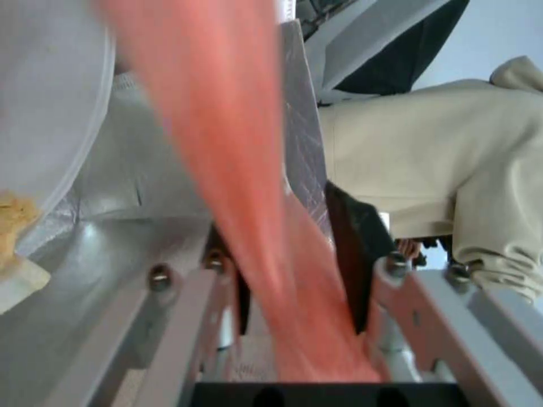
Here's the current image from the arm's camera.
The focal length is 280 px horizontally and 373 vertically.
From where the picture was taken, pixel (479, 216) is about 599 mm away.
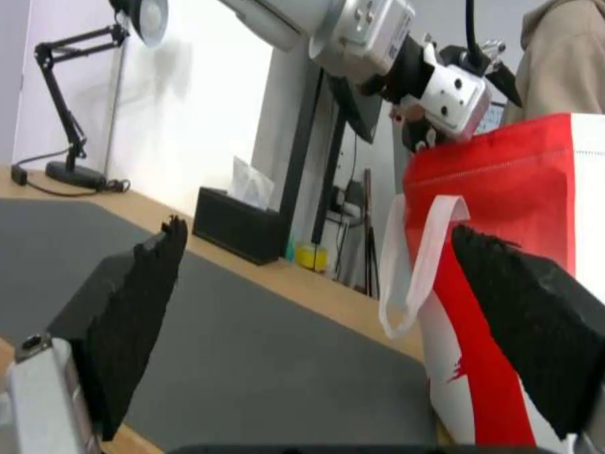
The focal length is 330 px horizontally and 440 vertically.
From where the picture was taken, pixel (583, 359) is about 81 mm away.
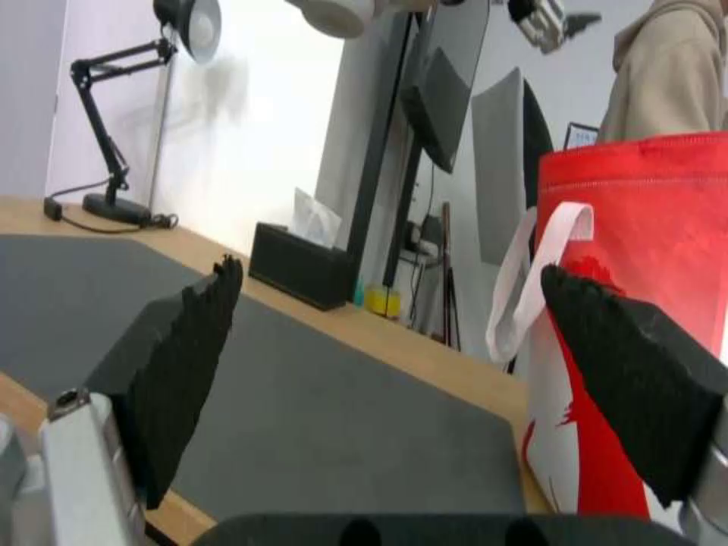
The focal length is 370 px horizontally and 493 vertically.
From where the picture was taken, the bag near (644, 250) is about 253 mm away.
